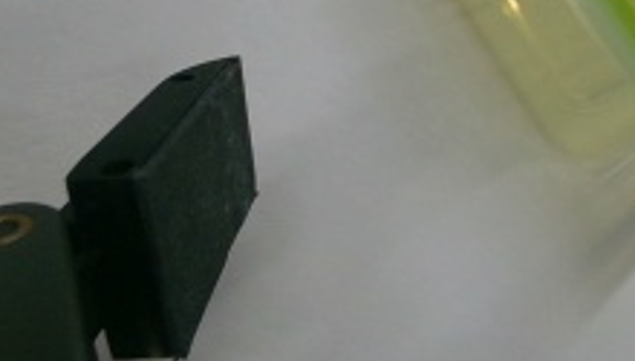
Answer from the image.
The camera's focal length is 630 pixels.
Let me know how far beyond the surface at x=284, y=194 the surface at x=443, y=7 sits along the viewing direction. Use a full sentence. Behind the surface at x=284, y=194, at a greater camera distance, sits the surface at x=443, y=7, by 0.043 m.
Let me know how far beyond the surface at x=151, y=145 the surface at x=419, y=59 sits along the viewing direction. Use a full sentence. Behind the surface at x=151, y=145, at a greater camera distance, sits the surface at x=419, y=59, by 0.093 m.
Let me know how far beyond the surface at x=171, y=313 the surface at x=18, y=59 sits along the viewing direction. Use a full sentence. Behind the surface at x=171, y=313, at a greater camera distance, sits the surface at x=18, y=59, by 0.051 m.
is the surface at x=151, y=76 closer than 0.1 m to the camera nope
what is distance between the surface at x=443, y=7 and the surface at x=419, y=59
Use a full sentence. As the crow flies, the surface at x=443, y=7 to the surface at x=419, y=59 is 0.024 m.
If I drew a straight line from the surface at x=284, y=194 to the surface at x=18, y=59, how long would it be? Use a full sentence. The Euclidean distance from the surface at x=284, y=194 to the surface at x=18, y=59 measures 0.059 m.
